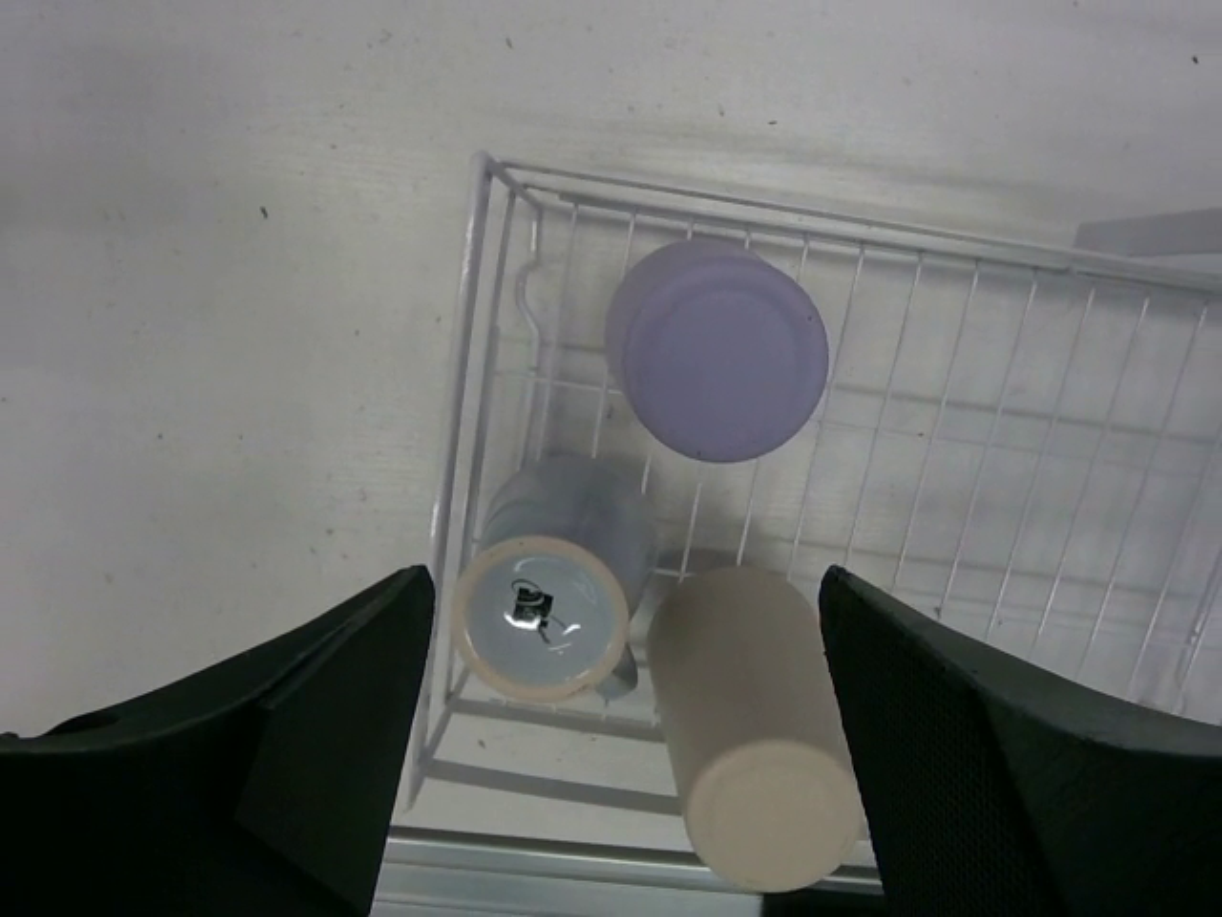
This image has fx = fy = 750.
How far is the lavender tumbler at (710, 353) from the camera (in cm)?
21.3
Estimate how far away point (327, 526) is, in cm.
41.7
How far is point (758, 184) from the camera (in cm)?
37.0
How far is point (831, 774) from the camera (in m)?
0.248
